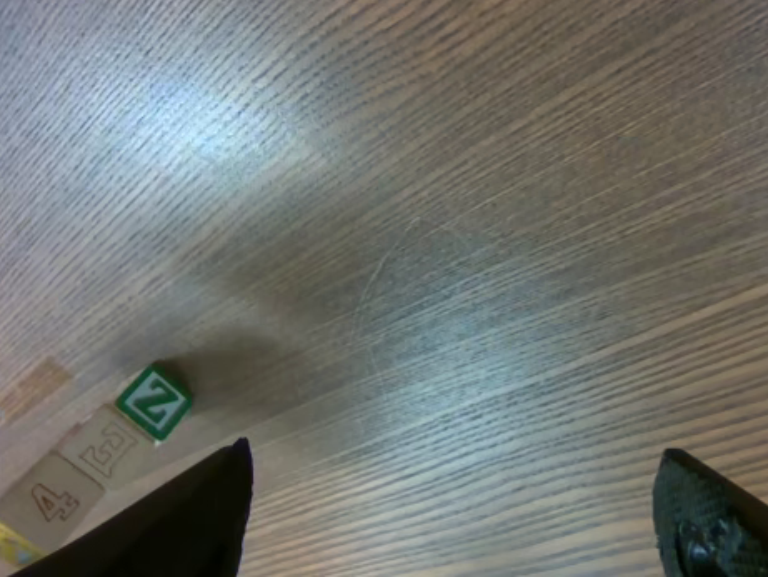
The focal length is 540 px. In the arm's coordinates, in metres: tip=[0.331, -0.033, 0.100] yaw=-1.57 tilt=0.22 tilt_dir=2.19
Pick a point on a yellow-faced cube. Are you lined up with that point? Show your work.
Yellow-faced cube: at (109, 449)
Where the gripper would land: (512, 210)
Gap right in the picture: about -0.169 m
Gap up in the picture: about -0.113 m
Picture right, in the arm's axes = (cos(yaw), sin(yaw)) = (cos(-1.57), sin(-1.57)) = (0.001, -1.000)
Picture up, in the arm's axes = (-sin(yaw), cos(yaw)) = (1.000, 0.001)
Move = gap right * picture right + gap up * picture up = -0.169 * (0.001, -1.000) + (-0.113) * (1.000, 0.001) = (-0.113, 0.169) m
Goal = tip + move = (0.331, -0.033) + (-0.113, 0.169) = (0.218, 0.136) m
Distance to move = sqrt((-0.113)^2 + 0.169^2) = 0.203 m
Lined up (within 0.02 m)? 0.203 >= 0.02, so no
